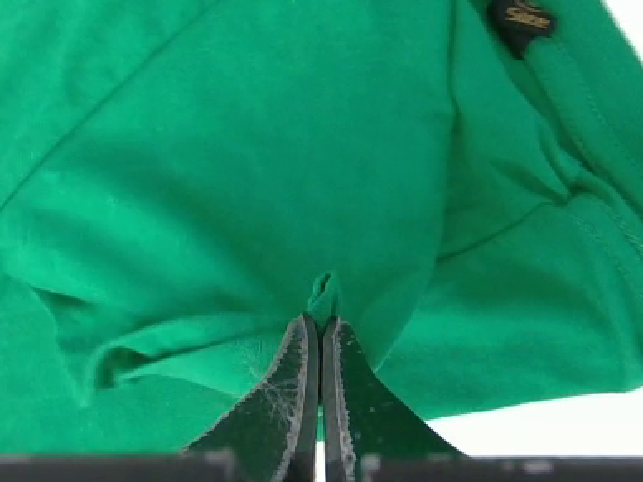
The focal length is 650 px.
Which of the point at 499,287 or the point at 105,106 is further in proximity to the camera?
the point at 105,106

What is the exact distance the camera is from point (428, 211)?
18.6 cm

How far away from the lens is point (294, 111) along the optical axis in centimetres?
19.3

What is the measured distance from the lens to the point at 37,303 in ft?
0.815

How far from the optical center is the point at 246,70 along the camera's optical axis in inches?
7.70

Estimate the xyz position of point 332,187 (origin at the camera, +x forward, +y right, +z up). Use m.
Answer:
(0.192, 0.003, 0.016)

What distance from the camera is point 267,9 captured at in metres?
0.189

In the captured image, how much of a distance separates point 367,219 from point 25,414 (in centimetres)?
17.1

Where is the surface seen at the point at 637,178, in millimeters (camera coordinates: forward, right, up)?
(175, 87, 17)

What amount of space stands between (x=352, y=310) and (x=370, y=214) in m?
0.028

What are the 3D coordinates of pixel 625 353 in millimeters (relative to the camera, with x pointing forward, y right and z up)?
(176, 84, -31)

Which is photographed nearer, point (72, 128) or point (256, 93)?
point (256, 93)

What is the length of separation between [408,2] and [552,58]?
42 mm

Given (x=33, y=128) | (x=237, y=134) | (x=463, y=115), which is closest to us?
(x=463, y=115)

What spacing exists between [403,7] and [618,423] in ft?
0.462

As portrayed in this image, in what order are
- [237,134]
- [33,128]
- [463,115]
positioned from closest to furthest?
1. [463,115]
2. [237,134]
3. [33,128]

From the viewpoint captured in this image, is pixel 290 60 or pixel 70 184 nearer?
pixel 290 60

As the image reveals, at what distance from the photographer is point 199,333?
20.7 centimetres

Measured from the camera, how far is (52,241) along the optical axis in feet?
0.731

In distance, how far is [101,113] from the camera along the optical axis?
0.702 feet

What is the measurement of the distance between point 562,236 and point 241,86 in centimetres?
10.4

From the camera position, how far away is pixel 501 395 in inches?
7.91

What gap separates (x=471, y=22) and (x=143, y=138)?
108mm
